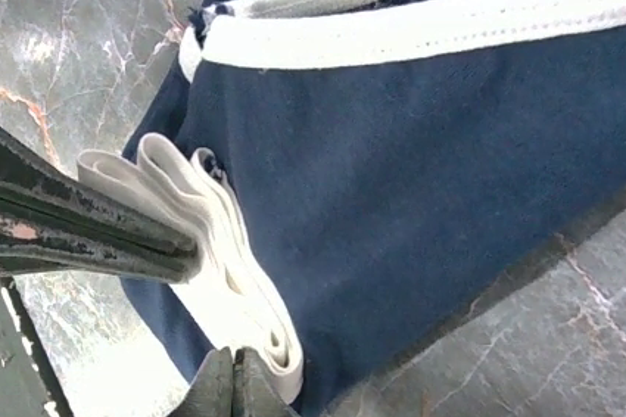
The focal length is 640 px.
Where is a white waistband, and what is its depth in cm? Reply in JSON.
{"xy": [164, 184], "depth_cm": 15.0}
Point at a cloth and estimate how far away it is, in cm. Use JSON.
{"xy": [411, 164], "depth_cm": 11.7}
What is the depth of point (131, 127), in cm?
18.1
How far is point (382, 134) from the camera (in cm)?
11.8
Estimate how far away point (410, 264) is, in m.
0.12
